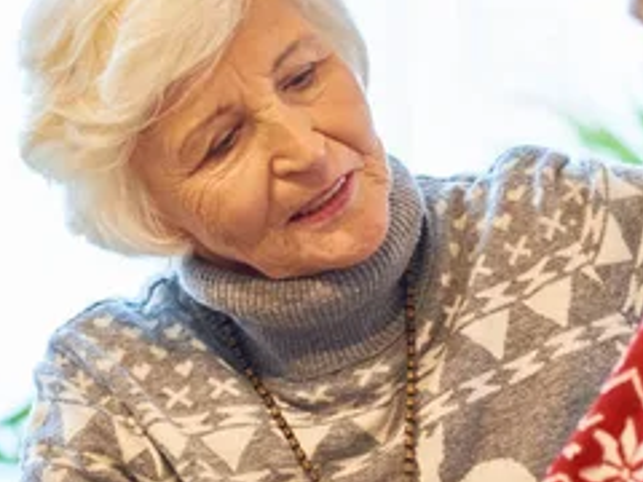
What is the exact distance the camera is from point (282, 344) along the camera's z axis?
1937 mm

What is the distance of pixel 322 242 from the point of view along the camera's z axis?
1.88 m

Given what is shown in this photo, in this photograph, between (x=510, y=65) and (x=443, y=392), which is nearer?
(x=443, y=392)

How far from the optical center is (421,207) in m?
1.96

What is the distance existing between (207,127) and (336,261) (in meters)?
0.18

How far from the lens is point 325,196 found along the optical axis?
6.19 ft

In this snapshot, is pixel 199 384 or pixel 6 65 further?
pixel 6 65

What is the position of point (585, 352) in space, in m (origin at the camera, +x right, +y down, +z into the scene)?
(0.25, 0.11, 1.87)

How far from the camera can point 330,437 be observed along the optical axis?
1.91 m

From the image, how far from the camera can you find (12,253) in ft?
10.4

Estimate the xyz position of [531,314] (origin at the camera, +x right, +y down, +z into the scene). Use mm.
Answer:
(202, 71, 1892)

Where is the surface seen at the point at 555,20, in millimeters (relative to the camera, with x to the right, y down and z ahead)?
(432, -407, 3603)

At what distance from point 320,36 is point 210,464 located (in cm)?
43

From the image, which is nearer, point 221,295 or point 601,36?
point 221,295

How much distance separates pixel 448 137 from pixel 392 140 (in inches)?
4.2

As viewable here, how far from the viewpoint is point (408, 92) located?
3.52 m

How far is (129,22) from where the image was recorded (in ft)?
6.06

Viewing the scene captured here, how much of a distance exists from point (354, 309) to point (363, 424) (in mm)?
112

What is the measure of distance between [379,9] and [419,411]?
5.49 ft

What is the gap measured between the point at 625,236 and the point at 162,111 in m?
0.46

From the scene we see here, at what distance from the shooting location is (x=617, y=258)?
6.22 feet
